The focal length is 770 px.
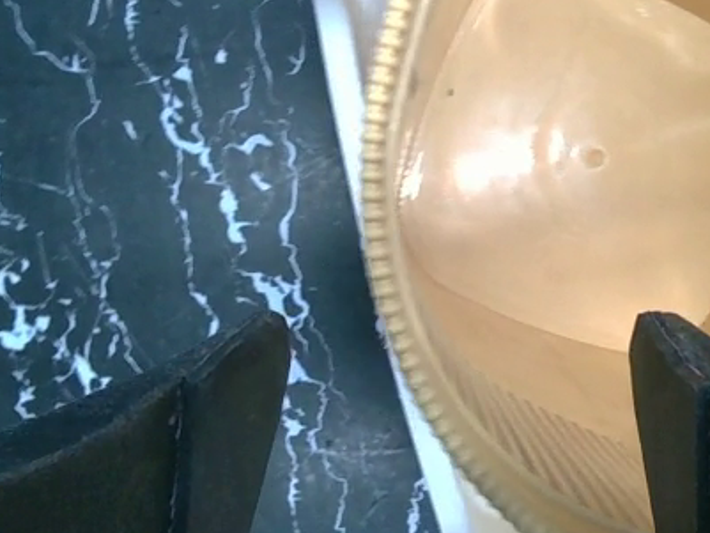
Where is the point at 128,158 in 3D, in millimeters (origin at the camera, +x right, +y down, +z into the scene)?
(-114, -56, 421)

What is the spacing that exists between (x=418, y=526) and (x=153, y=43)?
0.971ft

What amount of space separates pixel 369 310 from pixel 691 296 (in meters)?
0.17

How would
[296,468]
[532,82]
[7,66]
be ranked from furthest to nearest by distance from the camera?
1. [7,66]
2. [532,82]
3. [296,468]

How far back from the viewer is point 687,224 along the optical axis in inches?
13.35

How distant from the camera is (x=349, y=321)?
0.43 metres

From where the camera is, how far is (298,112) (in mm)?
420

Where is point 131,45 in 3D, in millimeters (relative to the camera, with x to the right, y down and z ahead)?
(-112, -114, 417)

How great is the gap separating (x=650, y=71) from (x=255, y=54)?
20.6 centimetres

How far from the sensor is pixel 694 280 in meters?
0.34

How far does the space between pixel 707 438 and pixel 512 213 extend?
266mm

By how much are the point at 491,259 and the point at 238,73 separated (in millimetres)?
176

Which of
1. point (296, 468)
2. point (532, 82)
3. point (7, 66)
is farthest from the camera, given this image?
point (7, 66)

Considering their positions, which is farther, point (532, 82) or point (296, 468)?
point (532, 82)

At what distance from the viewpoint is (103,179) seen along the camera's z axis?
1.383 feet

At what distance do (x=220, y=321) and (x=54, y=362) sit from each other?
3.31 inches

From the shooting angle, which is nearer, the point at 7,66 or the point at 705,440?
the point at 705,440

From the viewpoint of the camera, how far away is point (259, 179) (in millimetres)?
422

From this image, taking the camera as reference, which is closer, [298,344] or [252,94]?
[298,344]

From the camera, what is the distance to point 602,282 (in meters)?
0.34

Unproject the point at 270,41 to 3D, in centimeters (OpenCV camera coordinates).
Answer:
(-4.3, -11.9, 41.7)

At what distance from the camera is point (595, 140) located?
1.117ft

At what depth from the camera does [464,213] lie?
334 mm
